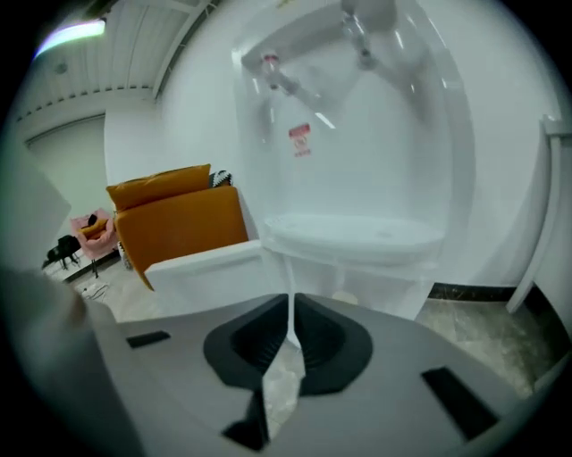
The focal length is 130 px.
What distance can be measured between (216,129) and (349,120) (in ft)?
3.27

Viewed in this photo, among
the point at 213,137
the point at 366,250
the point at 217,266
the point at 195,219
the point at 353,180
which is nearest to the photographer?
the point at 366,250

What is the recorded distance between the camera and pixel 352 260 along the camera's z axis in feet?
0.48

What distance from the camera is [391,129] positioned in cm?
10.6

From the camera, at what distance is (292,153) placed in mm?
184

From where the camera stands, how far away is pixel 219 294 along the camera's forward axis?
28.8 cm

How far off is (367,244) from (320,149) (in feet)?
0.43

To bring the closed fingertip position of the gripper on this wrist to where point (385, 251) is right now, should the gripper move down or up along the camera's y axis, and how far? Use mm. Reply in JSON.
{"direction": "up", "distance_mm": 31}

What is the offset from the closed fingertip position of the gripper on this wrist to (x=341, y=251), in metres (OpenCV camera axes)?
(0.065, -0.028, 0.036)

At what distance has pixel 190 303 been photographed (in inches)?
10.30

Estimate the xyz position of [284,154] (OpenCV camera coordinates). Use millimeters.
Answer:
(-7, -114, 193)

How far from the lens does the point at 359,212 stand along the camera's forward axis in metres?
0.16

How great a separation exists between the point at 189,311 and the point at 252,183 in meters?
0.34

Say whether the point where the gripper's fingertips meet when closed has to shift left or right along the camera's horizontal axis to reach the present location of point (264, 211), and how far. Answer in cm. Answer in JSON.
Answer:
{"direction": "left", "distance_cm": 3.5}

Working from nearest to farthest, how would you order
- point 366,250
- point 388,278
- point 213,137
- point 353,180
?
point 366,250 < point 353,180 < point 388,278 < point 213,137

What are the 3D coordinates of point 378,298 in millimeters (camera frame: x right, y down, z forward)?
(154, 121, 193)

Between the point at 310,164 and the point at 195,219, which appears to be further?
the point at 195,219

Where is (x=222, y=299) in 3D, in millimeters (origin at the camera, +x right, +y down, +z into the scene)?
(-165, 176, 293)

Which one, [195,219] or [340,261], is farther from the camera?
[195,219]

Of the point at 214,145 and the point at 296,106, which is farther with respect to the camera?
the point at 214,145

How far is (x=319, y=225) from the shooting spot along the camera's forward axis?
0.17 meters

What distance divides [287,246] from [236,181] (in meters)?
0.75

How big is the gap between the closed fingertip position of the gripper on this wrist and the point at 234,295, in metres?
0.26

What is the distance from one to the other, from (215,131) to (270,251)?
0.98 metres

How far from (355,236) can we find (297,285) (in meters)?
0.22

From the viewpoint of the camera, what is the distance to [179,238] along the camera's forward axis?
561 mm

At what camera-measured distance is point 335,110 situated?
13.0cm
